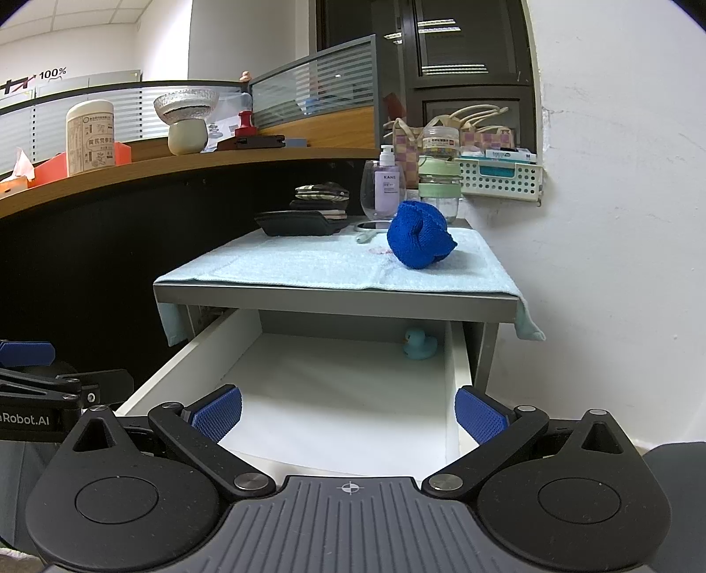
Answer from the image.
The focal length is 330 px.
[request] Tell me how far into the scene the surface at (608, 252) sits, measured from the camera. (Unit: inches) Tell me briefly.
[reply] The surface at (608, 252) appears at a camera distance of 21.8 in.
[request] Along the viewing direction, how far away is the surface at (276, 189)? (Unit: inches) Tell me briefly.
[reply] In camera coordinates, the surface at (276, 189) has a depth of 42.6 in.
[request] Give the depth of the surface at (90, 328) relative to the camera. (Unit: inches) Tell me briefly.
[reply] Relative to the camera, the surface at (90, 328) sits at a depth of 31.1 in.
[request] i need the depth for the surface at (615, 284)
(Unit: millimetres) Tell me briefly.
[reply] From where the picture was taken, the surface at (615, 284) is about 562 mm away.
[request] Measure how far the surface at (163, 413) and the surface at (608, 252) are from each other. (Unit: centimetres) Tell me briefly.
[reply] Measured point to point, the surface at (163, 413) and the surface at (608, 252) are 79.5 cm apart.
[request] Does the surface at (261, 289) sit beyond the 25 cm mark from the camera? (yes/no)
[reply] Yes.
